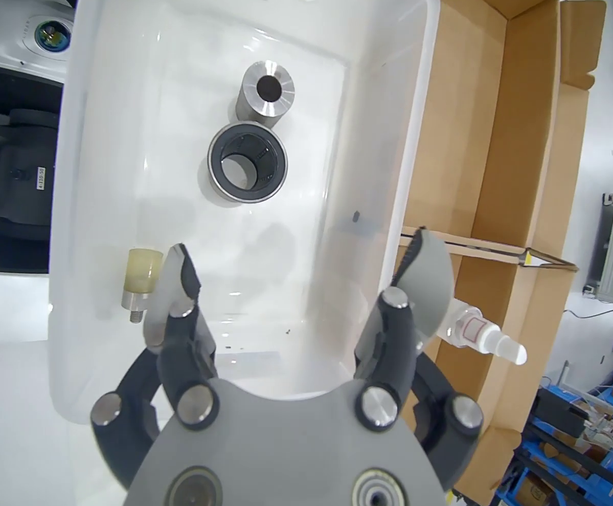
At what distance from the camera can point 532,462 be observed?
1603 millimetres

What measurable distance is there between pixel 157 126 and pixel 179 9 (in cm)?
9.5

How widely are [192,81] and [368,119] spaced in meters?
0.15

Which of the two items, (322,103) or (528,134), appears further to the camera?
(528,134)

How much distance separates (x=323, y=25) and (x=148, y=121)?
16.0 centimetres

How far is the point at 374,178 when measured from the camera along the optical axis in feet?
0.61

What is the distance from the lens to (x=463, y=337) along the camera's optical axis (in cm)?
21.1

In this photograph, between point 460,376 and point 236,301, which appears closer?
point 236,301

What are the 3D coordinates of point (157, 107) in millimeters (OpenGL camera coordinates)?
(-121, 118, -181)

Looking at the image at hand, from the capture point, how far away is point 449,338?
0.22 metres

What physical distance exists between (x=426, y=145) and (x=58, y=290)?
341mm

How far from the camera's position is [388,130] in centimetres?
17.2

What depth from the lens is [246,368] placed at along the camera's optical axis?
0.20 m

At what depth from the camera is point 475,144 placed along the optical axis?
30.3cm

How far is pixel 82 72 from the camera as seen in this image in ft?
0.33

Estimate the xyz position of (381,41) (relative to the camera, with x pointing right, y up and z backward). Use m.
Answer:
(0.059, 0.167, -0.176)

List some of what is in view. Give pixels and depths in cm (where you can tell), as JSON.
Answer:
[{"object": "black bearing", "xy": [248, 162]}, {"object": "cream stud", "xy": [142, 279], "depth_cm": 19.2}, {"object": "steel sleeve", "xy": [265, 91], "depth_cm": 16.2}]

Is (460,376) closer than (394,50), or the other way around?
(394,50)
